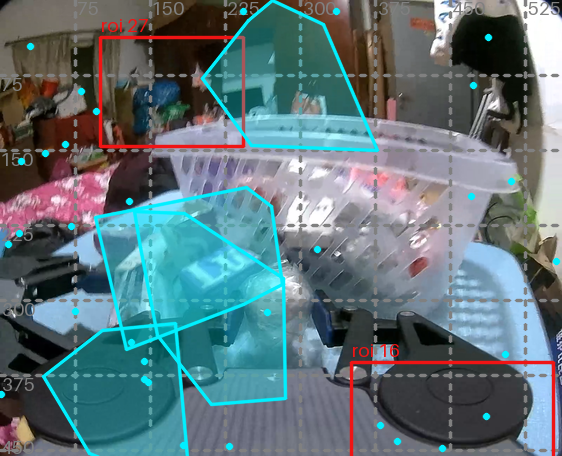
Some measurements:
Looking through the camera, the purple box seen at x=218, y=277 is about 17.6 cm away.
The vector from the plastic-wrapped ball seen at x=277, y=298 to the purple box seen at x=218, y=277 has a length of 6.7 cm.
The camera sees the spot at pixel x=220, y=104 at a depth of 292.2 cm.
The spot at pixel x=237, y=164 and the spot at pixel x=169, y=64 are 362.8 cm apart.
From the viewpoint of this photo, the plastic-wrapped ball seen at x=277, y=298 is 12.4 cm away.
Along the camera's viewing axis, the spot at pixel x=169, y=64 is 268.6 cm out.
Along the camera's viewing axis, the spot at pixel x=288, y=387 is 5.4 cm out.
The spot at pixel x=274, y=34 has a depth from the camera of 198.3 cm.
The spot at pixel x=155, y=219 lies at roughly 36.7 cm from the camera.
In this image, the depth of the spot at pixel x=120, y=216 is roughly 39.4 cm.
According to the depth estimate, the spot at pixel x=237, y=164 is 17.0 cm from the camera.
